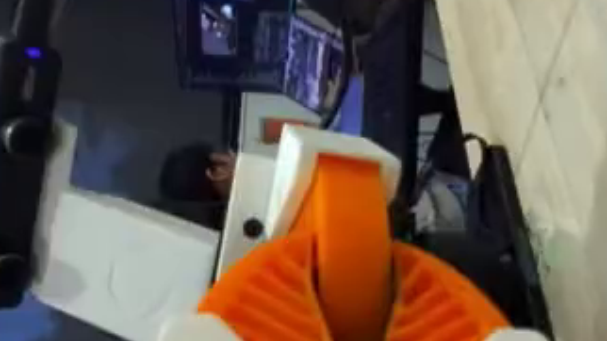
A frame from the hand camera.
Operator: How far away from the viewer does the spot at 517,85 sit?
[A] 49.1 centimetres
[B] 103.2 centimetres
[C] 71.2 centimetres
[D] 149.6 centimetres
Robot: [A]
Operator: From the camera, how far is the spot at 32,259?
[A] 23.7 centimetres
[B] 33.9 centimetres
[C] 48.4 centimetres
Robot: [B]
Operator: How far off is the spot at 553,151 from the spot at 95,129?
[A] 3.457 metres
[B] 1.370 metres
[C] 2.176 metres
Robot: [C]
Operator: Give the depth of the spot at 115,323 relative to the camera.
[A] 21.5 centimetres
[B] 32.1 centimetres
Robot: [B]
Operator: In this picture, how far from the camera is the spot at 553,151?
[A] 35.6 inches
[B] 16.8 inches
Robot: [B]
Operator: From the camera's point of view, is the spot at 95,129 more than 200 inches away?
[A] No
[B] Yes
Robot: [A]
